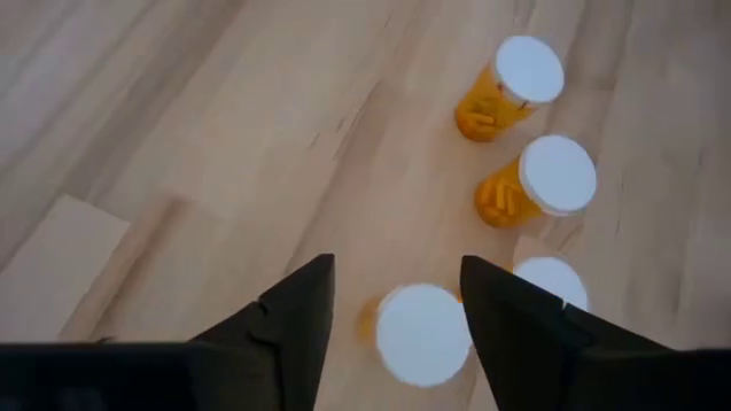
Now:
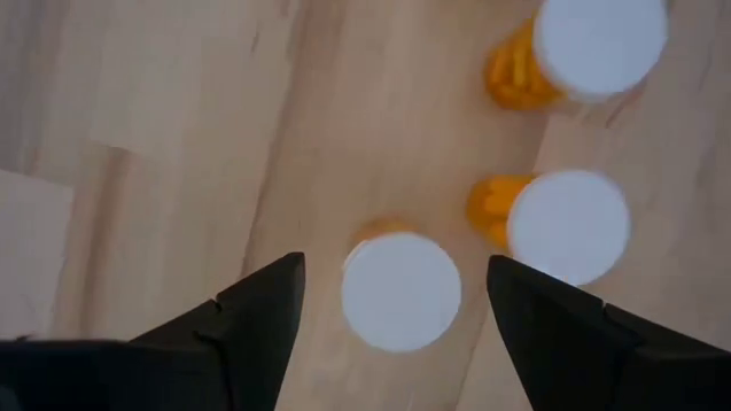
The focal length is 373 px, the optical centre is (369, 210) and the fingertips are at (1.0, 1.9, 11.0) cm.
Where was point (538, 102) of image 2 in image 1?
[512, 224]
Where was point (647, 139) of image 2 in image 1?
[588, 263]
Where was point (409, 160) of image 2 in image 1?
[416, 250]
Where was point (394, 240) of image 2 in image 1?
[416, 289]
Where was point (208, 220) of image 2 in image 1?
[242, 266]
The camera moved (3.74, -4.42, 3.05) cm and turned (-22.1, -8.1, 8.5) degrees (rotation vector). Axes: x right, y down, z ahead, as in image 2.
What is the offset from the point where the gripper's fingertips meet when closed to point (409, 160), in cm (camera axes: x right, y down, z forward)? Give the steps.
In image 1: (416, 250)
Lens distortion: small
Corrected for the turn = (416, 250) rotated by (22.1, 8.1, -8.5) degrees = (469, 90)
Shift in y = 90 - 160 = -70 px
Pixels from centre = 90 - 210 = -120 px
Depth = (focal length × move down - pixels from centre × move ahead) / shift = (373 × (-4.42) - (-120) × 3.05) / (-70) = (-1648.66 - (-366)) / (-70) = -1282.66 / (-70) = 18.3 cm
Right of the camera = (x - centre x) × depth / focal length = (409 - 369) × 18.3 / 373 = 2.0 cm
Down from the camera = (y - centre y) × depth / focal length = (160 - 210) × 18.3 / 373 = -2.5 cm
From the fingertips = (right, down, depth) - fingertips = (2.0, -2.5, 18.3) - (1.0, 1.9, 11.0) = (1.0, -4.4, 7.3) cm
Between the fingers? no
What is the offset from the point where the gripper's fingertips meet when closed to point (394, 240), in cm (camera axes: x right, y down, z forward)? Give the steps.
In image 1: (416, 289)
Lens distortion: small
Corrected for the turn = (416, 289) rotated by (22.1, 8.1, -8.5) degrees = (472, 132)
Shift in y = 132 - 240 = -108 px
Pixels from centre = 132 - 210 = -78 px
Depth = (focal length × move down - pixels from centre × move ahead) / shift = (373 × (-4.42) - (-78) × 3.05) / (-108) = (-1648.66 - (-237.9)) / (-108) = -1410.76 / (-108) = 13.1 cm
Right of the camera = (x - centre x) × depth / focal length = (394 - 369) × 13.1 / 373 = 0.9 cm
Down from the camera = (y - centre y) × depth / focal length = (240 - 210) × 13.1 / 373 = 1.1 cm
From the fingertips = (right, down, depth) - fingertips = (0.9, 1.1, 13.1) - (1.0, 1.9, 11.0) = (-0.1, -0.8, 2.1) cm
Between the fingers? no
